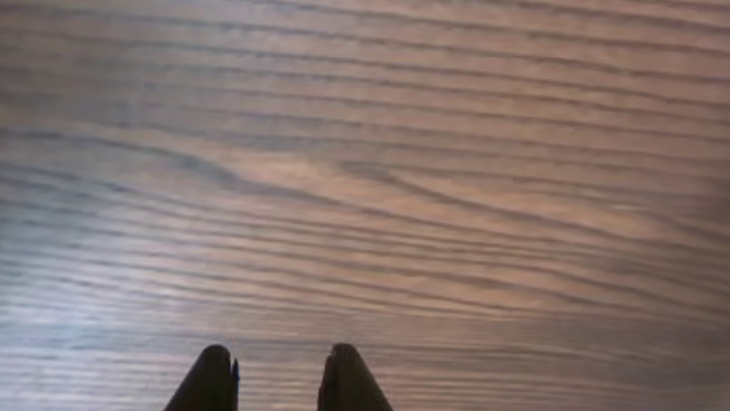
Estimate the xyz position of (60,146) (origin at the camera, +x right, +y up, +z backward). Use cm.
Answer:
(-8.8, 1.7, -17.0)

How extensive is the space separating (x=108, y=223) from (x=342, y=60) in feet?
0.293

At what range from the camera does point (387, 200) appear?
0.739ft

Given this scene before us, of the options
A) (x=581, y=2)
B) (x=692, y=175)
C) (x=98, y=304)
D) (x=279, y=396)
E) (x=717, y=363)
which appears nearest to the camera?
(x=98, y=304)

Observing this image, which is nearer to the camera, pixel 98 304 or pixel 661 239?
pixel 98 304

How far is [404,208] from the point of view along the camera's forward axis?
23.0cm

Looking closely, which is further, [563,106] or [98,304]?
[563,106]

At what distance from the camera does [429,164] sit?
0.225 metres

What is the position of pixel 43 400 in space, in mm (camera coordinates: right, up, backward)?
(-112, -68, -207)

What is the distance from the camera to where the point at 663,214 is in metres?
0.286

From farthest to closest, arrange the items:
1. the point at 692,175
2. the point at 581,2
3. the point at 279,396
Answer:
the point at 692,175
the point at 279,396
the point at 581,2

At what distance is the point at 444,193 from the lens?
0.767ft

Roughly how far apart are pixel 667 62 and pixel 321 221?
143 mm

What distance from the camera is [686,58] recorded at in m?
0.250

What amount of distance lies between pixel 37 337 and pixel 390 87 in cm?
14.2

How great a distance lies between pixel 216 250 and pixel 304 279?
3.6cm

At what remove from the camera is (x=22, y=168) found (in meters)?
0.168

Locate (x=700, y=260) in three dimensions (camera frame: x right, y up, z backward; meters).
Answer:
(0.150, -0.024, -0.310)

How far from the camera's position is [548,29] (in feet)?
0.718

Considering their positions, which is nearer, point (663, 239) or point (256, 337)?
point (256, 337)

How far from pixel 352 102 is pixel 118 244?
8.8 cm

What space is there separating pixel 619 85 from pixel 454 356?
126mm

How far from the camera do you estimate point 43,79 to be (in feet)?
0.523
